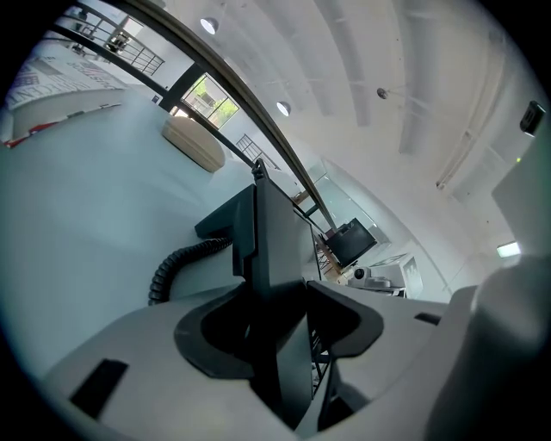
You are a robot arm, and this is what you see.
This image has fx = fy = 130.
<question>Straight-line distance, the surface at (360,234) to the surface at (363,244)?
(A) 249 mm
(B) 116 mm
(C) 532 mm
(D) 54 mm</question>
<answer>(B)</answer>
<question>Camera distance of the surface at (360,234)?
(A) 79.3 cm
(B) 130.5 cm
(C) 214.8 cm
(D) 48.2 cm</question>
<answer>(B)</answer>
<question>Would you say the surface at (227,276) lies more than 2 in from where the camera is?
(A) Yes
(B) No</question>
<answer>(A)</answer>
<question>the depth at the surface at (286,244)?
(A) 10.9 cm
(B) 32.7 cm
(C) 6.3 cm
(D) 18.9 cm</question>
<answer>(A)</answer>
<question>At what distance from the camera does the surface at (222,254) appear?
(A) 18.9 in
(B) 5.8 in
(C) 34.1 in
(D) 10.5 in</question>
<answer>(B)</answer>
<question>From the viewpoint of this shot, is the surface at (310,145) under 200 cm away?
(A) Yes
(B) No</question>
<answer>(B)</answer>
